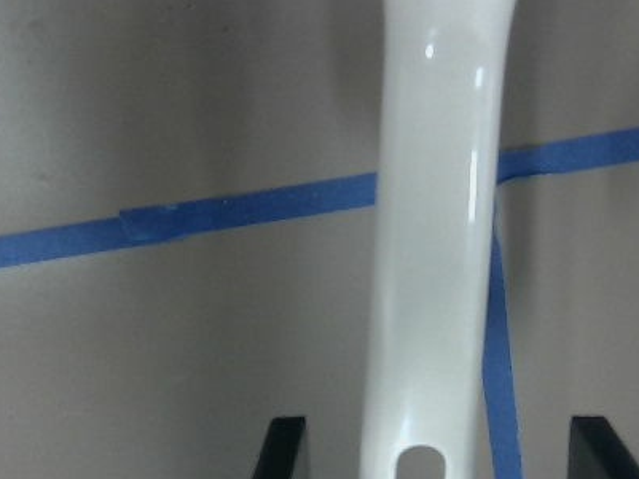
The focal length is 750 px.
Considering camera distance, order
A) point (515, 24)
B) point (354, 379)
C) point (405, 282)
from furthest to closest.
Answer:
point (354, 379)
point (515, 24)
point (405, 282)

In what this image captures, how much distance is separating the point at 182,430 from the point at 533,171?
0.461ft

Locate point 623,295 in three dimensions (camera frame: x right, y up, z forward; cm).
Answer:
(9.3, -1.7, 22.1)

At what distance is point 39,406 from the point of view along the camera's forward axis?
248 millimetres

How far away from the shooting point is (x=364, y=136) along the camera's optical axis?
0.676 feet

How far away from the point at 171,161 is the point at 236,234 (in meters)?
0.027

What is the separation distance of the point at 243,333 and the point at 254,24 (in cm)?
9.2

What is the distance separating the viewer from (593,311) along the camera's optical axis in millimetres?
224

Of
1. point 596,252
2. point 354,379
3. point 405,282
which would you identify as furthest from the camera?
point 354,379

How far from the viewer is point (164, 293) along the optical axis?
0.229 metres

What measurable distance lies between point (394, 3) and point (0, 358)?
0.551ft

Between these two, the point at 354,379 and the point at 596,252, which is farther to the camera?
the point at 354,379

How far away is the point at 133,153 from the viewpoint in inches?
8.35

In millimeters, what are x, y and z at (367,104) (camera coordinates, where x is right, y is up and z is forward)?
(13, 36, 202)

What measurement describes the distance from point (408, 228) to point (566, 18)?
0.074 metres

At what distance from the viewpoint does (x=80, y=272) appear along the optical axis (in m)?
0.228

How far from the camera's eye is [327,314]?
0.229m

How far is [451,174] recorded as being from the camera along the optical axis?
0.523ft

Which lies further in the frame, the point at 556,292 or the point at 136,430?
the point at 136,430

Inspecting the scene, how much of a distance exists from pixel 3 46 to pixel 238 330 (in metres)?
0.100

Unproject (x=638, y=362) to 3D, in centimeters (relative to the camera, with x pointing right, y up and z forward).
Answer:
(10.2, -3.9, 23.0)

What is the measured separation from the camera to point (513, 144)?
0.204m

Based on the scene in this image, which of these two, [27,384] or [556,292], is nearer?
[556,292]
